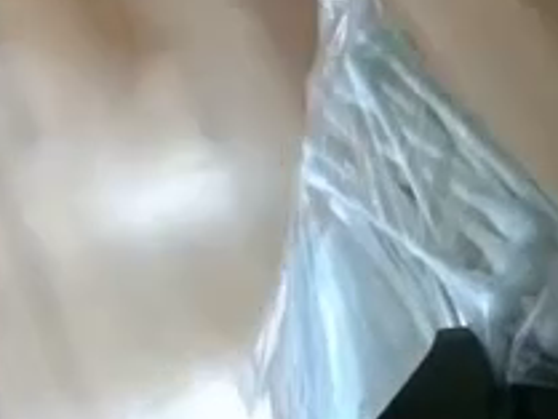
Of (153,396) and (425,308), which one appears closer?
(425,308)

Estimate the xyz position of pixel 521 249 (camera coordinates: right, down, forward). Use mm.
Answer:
(33, 5, 114)

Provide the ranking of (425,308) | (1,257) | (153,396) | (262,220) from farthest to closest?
(1,257), (153,396), (262,220), (425,308)

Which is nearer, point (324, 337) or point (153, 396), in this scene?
point (324, 337)

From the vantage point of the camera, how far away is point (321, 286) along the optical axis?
14.7 centimetres

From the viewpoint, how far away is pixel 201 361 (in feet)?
0.95

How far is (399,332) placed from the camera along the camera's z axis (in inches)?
5.16

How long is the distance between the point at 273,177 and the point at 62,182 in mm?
144

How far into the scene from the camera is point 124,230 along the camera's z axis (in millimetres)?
329

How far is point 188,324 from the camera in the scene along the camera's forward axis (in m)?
0.29

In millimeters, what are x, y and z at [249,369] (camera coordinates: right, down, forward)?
(-8, 49, 267)

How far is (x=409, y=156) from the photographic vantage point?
0.13m

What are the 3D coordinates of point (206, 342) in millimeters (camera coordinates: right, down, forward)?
(-22, 43, 285)

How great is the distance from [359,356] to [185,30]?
0.18m

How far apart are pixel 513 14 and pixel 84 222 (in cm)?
21.8

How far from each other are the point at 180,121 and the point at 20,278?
0.506 feet

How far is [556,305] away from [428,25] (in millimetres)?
111

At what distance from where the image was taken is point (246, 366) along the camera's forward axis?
0.27 meters

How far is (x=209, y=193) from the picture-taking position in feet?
0.93

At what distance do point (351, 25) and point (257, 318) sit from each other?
0.13 metres

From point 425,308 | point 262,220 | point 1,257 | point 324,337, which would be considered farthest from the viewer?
point 1,257

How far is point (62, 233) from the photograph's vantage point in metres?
0.37

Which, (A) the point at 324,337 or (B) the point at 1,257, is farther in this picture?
(B) the point at 1,257
